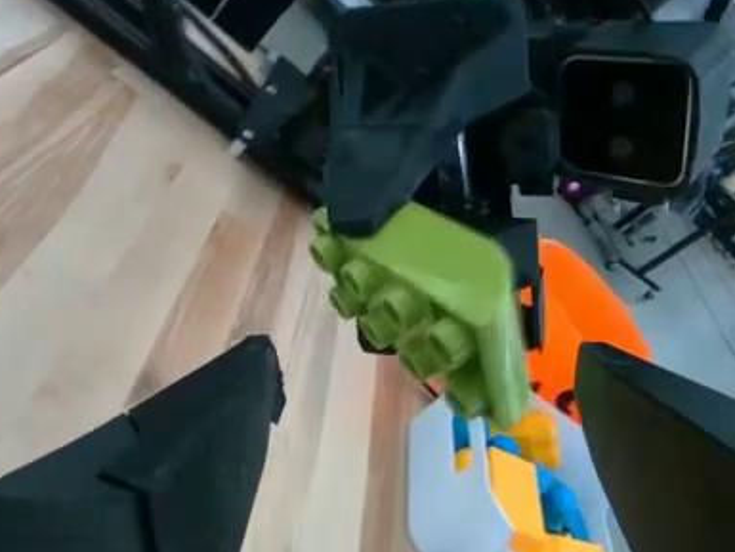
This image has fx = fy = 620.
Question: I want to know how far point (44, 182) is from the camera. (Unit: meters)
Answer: around 0.396 m

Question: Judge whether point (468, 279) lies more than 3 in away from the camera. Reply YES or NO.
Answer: YES

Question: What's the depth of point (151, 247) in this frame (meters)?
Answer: around 0.427 m

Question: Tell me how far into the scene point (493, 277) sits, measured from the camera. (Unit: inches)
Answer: around 4.8 in

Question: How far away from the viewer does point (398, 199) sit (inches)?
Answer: around 5.8 in

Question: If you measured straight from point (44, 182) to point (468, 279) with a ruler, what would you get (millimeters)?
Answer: around 359 mm

